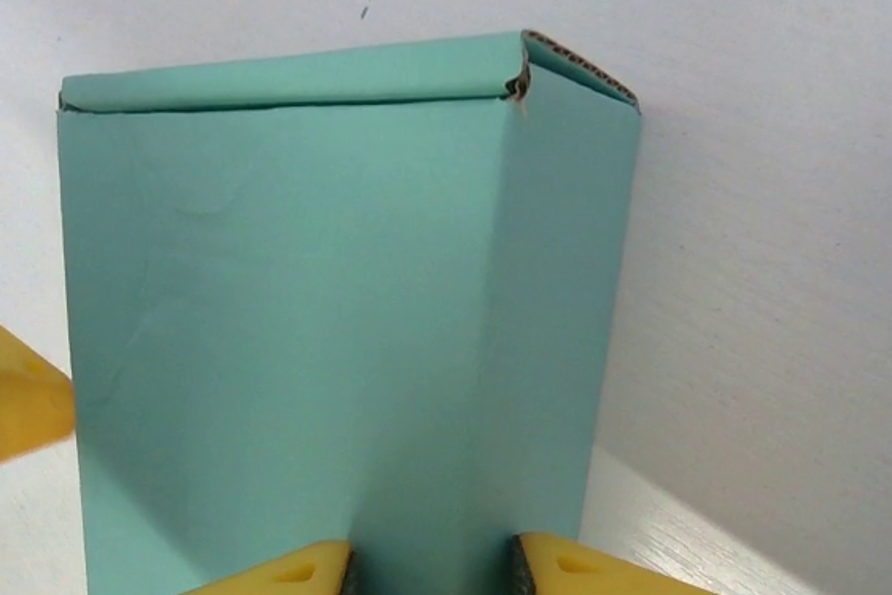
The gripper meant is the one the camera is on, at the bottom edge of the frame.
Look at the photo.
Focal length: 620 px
- Determine whether the paper box at (334,318) is within 0.67 inches of the end-effector fingertips. Return a boolean.
- false
